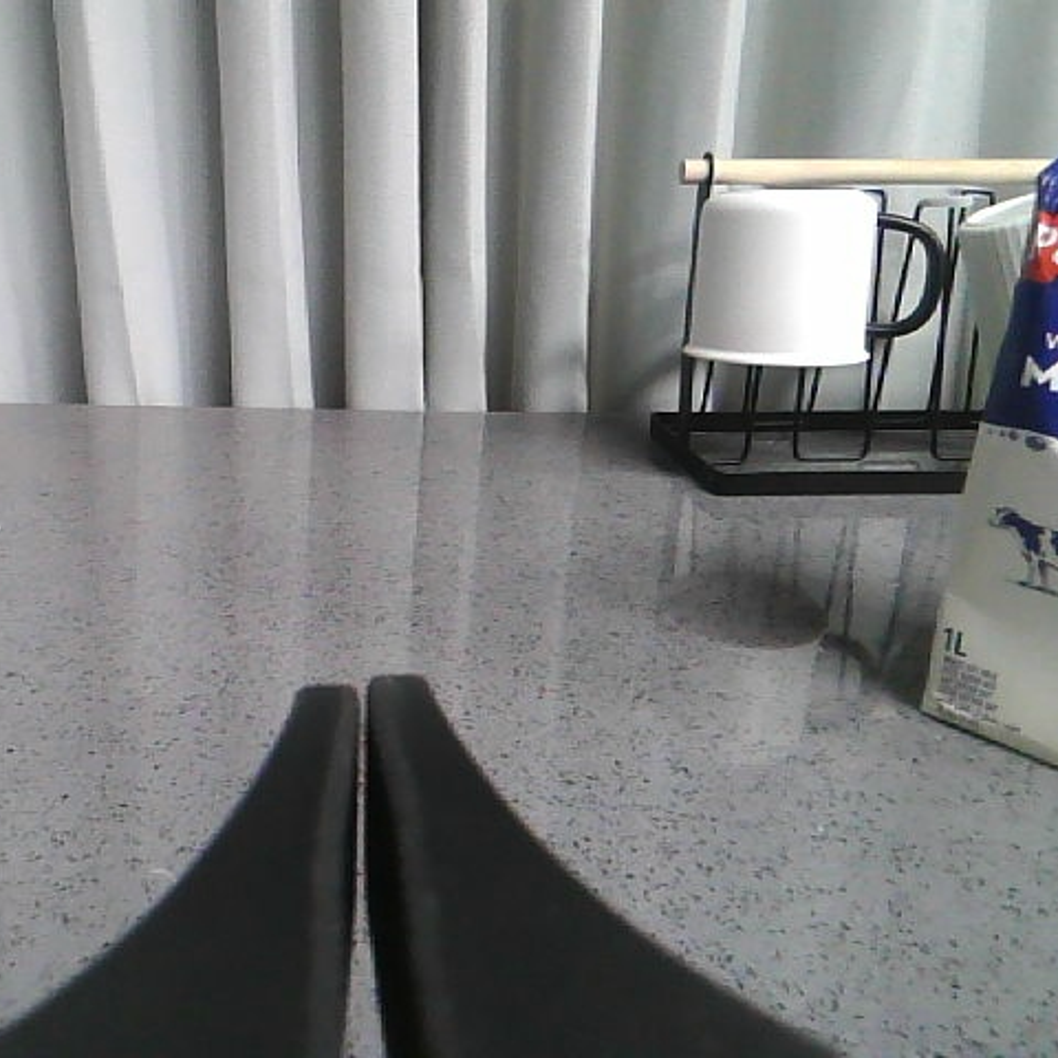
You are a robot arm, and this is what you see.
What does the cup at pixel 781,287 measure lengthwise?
Approx. 12.6 centimetres
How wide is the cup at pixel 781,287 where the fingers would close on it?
Approx. 8.9 centimetres
